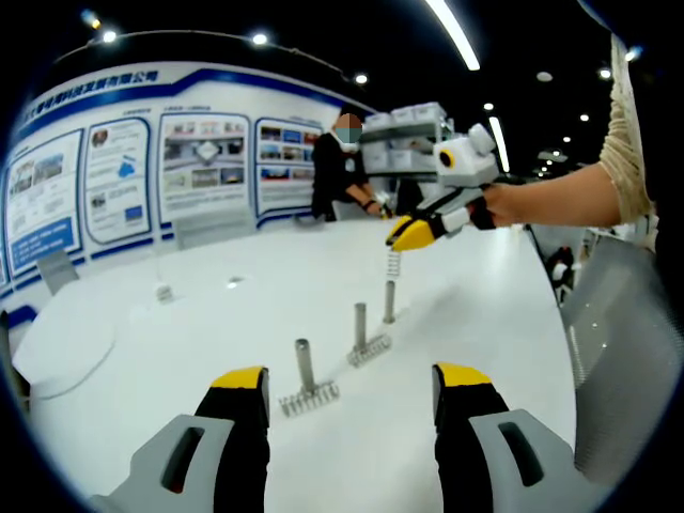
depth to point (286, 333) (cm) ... 27.5
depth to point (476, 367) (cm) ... 19.5
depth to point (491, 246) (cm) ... 75.2
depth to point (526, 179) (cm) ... 282.6
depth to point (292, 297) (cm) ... 38.2
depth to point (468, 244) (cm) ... 77.7
